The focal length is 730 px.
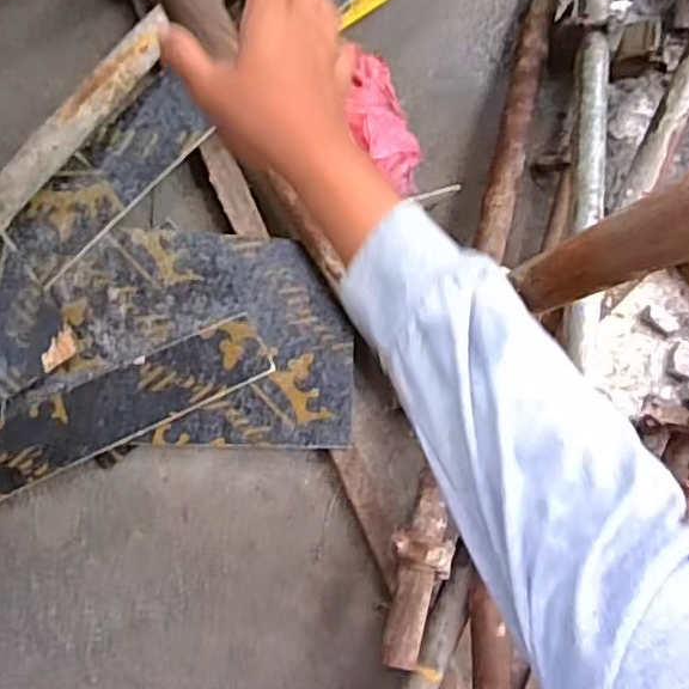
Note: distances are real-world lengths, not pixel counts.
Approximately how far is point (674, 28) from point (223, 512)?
108.5cm

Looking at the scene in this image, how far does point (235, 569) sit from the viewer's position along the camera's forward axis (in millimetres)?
1054

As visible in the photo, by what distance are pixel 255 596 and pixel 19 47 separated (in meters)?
0.874

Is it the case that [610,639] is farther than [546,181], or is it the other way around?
[546,181]

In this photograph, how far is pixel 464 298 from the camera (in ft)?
1.138

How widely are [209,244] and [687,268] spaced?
2.501ft

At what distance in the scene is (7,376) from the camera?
994mm

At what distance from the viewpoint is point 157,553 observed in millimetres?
1037

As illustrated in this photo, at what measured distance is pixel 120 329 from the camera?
104.1 cm

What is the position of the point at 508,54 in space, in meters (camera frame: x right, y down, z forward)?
(0.267, -0.466, 1.212)

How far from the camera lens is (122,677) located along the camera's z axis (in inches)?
39.47

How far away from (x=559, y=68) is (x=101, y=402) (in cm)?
87.4

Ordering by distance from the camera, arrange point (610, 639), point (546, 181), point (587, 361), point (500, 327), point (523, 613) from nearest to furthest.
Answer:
point (610, 639)
point (523, 613)
point (500, 327)
point (587, 361)
point (546, 181)

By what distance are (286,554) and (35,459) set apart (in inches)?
14.82

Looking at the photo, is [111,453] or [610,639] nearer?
[610,639]

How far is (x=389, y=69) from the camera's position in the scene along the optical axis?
3.907 ft

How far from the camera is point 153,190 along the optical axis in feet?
3.636

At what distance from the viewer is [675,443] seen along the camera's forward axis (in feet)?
3.610

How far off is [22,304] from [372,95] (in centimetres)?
60.7

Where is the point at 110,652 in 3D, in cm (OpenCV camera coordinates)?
(-33.1, 43.6, 100.8)

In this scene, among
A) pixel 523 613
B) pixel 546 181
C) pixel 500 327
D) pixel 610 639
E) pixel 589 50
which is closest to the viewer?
pixel 610 639

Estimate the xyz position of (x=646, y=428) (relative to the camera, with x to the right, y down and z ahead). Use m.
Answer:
(0.458, 0.128, 1.087)
